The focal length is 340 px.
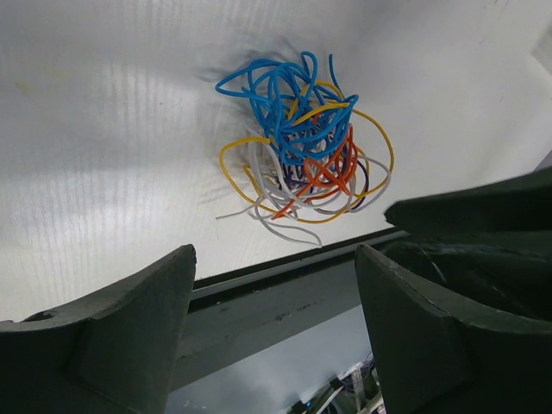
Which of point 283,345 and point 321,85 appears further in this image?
point 283,345

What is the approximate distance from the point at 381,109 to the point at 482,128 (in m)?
0.200

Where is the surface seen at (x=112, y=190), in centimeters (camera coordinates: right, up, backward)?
(-7.8, 1.3, -16.6)

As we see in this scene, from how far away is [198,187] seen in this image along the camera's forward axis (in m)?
0.195

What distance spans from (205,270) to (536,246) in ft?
0.644

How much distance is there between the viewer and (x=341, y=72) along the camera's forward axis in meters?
0.199

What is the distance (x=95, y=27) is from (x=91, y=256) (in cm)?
11.6

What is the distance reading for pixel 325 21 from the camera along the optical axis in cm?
17.1

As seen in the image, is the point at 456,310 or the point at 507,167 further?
the point at 507,167

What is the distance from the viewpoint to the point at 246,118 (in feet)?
0.598

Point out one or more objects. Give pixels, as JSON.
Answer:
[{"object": "cables", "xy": [302, 159]}]

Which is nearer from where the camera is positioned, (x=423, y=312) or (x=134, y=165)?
(x=423, y=312)

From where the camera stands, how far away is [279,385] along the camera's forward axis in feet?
1.897

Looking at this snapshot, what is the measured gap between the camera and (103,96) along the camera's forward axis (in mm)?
136

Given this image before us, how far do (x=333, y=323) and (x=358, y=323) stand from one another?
11.9 cm

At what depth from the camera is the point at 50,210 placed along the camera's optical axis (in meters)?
0.155

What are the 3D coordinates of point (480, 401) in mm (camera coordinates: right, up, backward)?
(39, -34, -63)

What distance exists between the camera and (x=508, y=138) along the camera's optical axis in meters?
0.438
